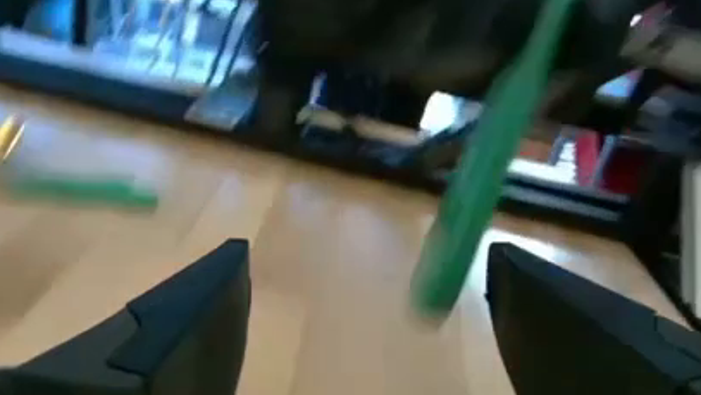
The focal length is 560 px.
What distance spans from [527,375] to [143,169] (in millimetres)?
405

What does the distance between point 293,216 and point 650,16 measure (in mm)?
310

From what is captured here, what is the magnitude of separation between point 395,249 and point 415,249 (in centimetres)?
1.8

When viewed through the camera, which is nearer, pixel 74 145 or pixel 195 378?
pixel 195 378

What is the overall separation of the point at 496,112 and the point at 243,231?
0.32 m

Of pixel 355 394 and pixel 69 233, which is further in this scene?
pixel 69 233

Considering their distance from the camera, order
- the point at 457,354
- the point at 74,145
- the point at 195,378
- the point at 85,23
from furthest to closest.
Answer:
the point at 85,23 > the point at 74,145 > the point at 457,354 > the point at 195,378

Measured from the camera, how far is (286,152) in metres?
0.54

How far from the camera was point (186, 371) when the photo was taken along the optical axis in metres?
0.07

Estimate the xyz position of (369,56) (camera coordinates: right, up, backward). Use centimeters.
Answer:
(0.5, 3.7, -14.5)

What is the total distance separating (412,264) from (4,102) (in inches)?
15.81

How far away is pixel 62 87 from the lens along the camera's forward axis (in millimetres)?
525

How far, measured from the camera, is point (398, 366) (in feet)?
1.04

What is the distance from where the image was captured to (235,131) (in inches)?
20.77

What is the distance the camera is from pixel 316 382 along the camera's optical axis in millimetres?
289

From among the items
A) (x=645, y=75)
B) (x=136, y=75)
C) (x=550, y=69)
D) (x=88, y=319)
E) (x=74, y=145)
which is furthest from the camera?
(x=136, y=75)

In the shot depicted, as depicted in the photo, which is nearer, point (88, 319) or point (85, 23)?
point (88, 319)

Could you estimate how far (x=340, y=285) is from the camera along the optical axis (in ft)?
1.22

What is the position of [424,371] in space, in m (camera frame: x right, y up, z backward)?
(0.040, -0.095, -0.317)

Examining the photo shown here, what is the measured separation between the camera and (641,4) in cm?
15.0

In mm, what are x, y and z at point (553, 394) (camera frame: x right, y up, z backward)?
(29, -28, -85)

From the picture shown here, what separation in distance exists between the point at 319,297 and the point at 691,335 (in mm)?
293

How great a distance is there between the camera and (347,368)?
0.30 m
